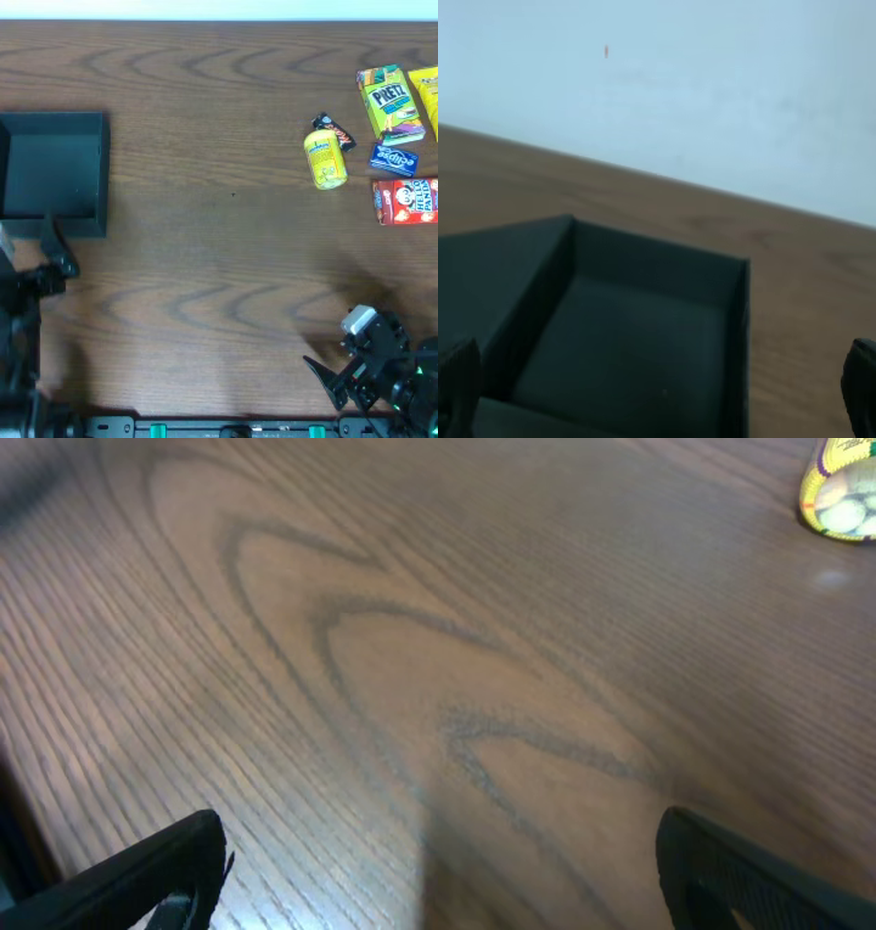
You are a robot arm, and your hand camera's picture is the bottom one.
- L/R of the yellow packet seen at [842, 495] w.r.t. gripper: right
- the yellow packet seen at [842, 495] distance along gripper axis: 0.172 m
